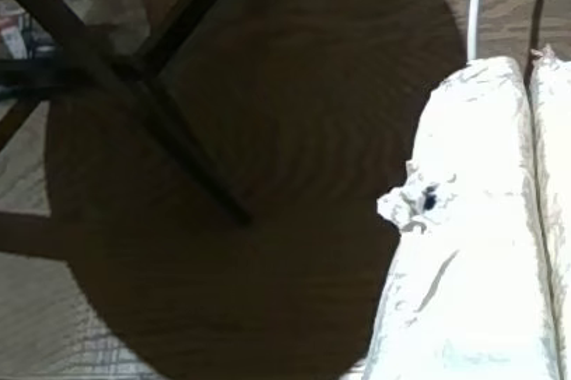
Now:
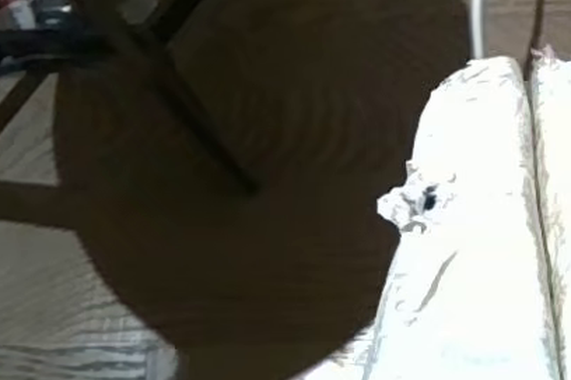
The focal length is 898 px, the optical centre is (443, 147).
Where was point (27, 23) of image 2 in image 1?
[18, 50]
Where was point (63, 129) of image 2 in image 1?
[55, 158]
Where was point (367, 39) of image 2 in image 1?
[361, 66]
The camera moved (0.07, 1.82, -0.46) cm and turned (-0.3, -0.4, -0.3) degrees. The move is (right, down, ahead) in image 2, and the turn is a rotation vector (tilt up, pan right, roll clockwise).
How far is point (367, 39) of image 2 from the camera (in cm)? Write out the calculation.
Same point in image 1: (361, 66)
Lens distortion: small
Corrected for the turn = (361, 66) rotated by (0.3, 0.4, 0.3) degrees = (368, 61)
Shift in y = 61 − 39 = 22 px
Pixels from centre = 61 − 147 = -86 px
Depth = (focal length × move down − pixels from centre × move ahead) ÷ shift = (898 × 1.82 − (-86) × (-0.46)) ÷ 22 = (1634.36 − 39.56) ÷ 22 = 1594.8 ÷ 22 = 72.5 cm
